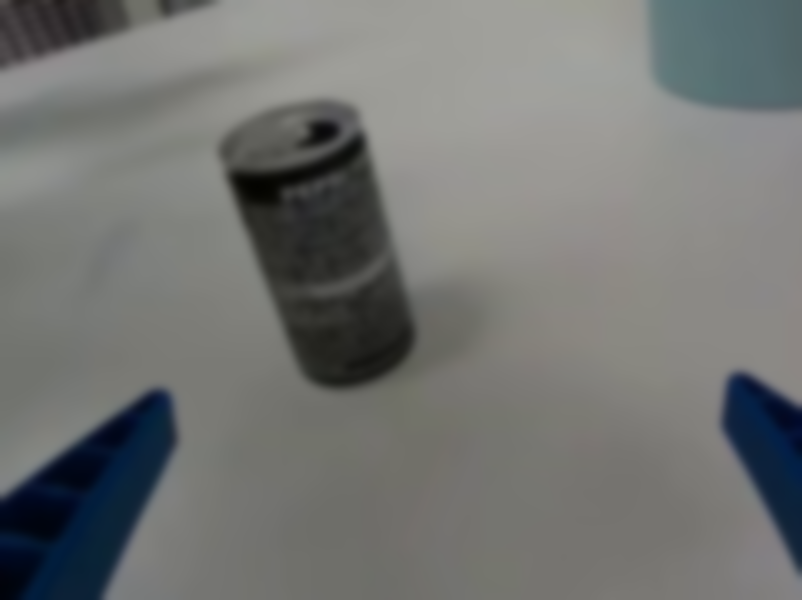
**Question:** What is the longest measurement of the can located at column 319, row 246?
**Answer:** 11.2 centimetres

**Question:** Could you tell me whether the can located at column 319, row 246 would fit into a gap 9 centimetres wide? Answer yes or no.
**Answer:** Yes

